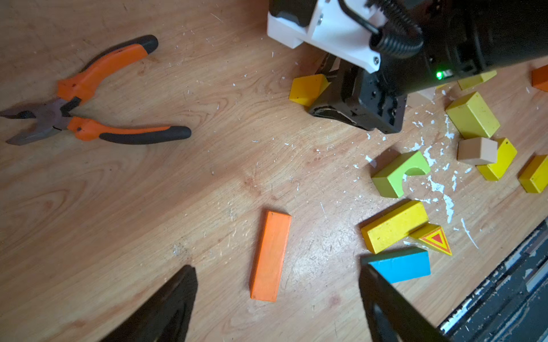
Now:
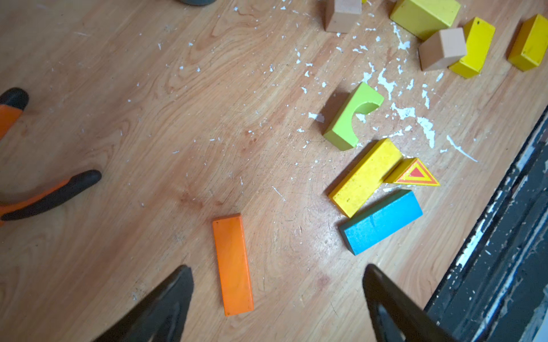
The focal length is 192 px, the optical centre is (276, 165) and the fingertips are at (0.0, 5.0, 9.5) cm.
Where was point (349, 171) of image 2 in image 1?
[383, 215]
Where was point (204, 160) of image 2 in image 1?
[275, 157]
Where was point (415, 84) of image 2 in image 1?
[449, 168]
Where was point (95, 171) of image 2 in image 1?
[189, 129]
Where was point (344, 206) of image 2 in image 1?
[373, 242]
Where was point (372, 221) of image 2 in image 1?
[390, 264]
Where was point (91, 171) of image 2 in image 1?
[186, 128]
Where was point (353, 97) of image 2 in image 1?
[408, 159]
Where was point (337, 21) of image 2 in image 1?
[411, 96]
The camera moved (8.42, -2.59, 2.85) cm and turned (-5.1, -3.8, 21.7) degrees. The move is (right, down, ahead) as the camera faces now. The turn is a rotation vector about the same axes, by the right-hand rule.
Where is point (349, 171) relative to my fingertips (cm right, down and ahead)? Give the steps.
Match in image 1: (383, 215)
Lens distortion: small
With the camera's turn undone = (383, 215) rotated by (5.1, 3.8, -21.7) degrees = (407, 153)
Disparity in x = 407 - 349 = 58 px
Pixels from centre = 407 - 276 = 131 px
Depth = (focal length · move right - pixels from centre · move ahead) / disparity = (192 · 8.42 - 131 · 2.85) / 58 = (1616.64 - 373.35) / 58 = 1243.29 / 58 = 21.4 cm
Right of the camera = (x - centre x) · depth / focal length = (349 - 276) · 21.4 / 192 = 8.1 cm
Down from the camera = (y - centre y) · depth / focal length = (171 - 165) · 21.4 / 192 = 0.7 cm
From the fingertips = (right, down, depth) - fingertips = (8.1, 0.7, 21.4) - (0.0, 5.0, 9.5) = (8.1, -4.3, 11.9) cm
If I closed now, would that point be between the fingertips? no
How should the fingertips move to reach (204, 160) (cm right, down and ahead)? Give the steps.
Match in image 1: (275, 157)
Lens distortion: small
With the camera's turn undone = (275, 157) rotated by (5.1, 3.8, -21.7) degrees = (281, 139)
Disparity in x = 281 - 204 = 77 px
Pixels from centre = 281 - 276 = 5 px
Depth = (focal length · move right - pixels from centre · move ahead) / disparity = (192 · 8.42 - 5 · 2.85) / 77 = (1616.64 - 14.25) / 77 = 1602.39 / 77 = 20.8 cm
Right of the camera = (x - centre x) · depth / focal length = (204 - 276) · 20.8 / 192 = -7.8 cm
Down from the camera = (y - centre y) · depth / focal length = (160 - 165) · 20.8 / 192 = -0.5 cm
From the fingertips = (right, down, depth) - fingertips = (-7.8, -0.5, 20.8) - (0.0, 5.0, 9.5) = (-7.8, -5.5, 11.3) cm
If I closed now, would that point be between the fingertips? no
